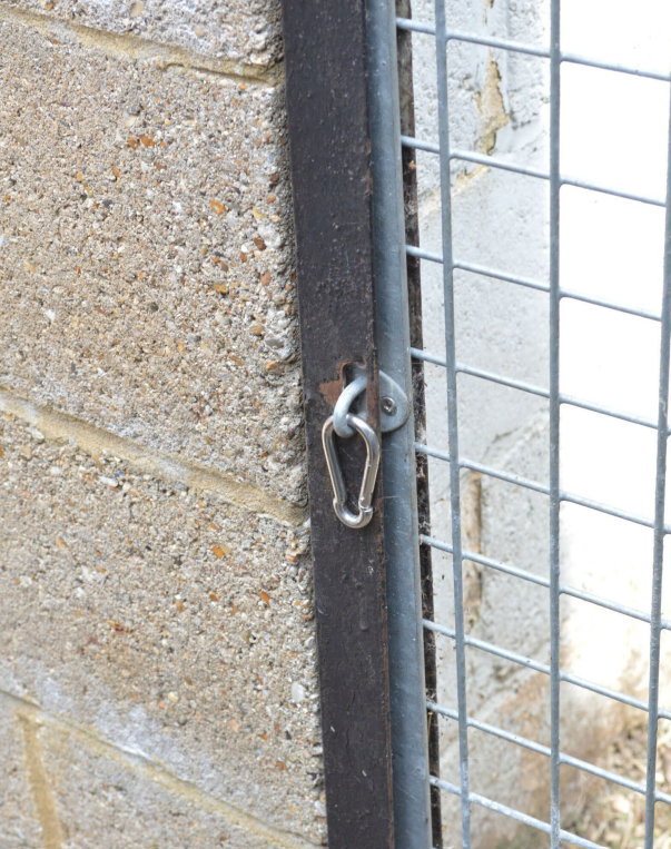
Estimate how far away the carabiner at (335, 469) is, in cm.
168.1
